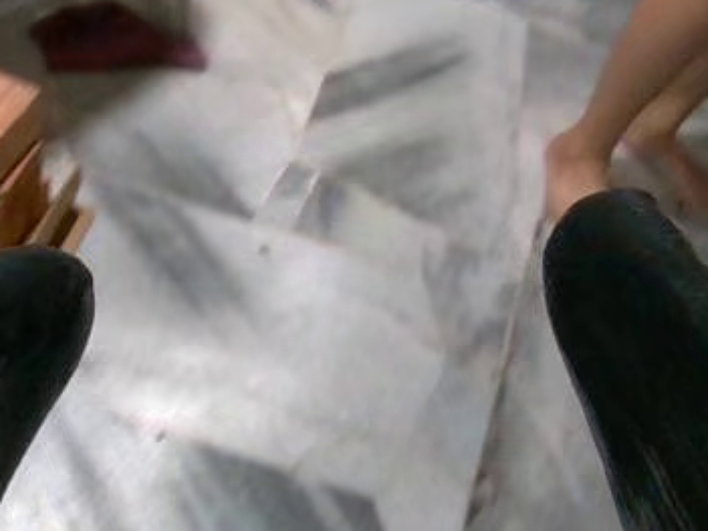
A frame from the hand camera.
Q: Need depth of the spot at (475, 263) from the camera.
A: 1.110 m
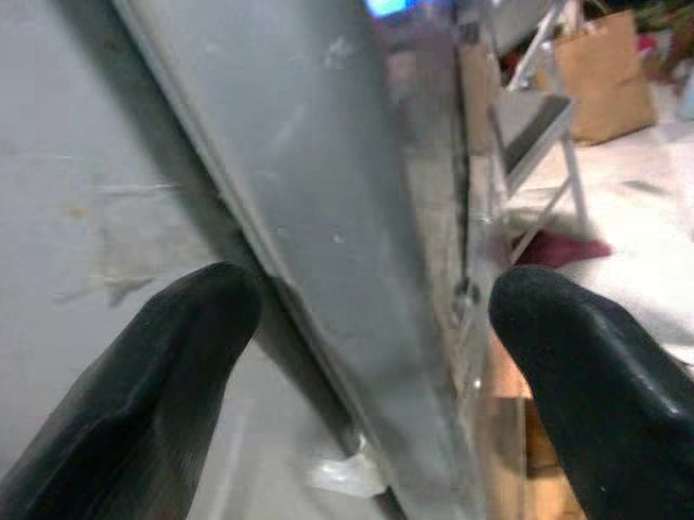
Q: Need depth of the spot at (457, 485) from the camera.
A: 0.170 m
